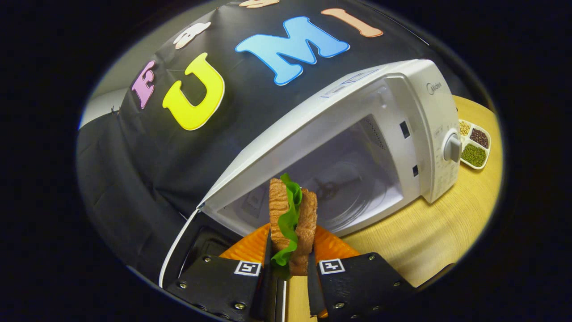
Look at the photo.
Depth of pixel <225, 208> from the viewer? Approximately 223 millimeters.
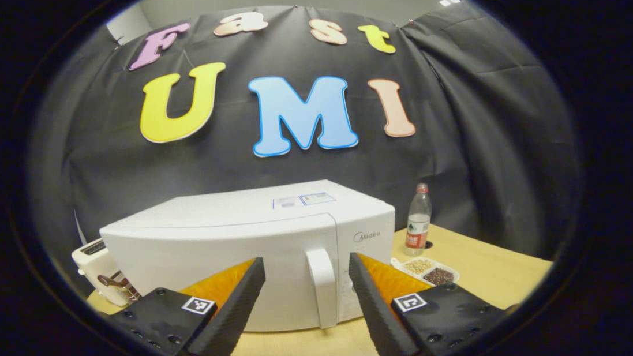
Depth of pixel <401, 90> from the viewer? Approximately 737 millimeters.
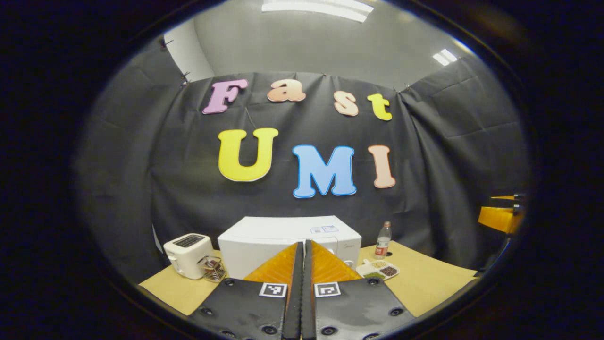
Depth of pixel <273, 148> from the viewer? Approximately 814 millimeters.
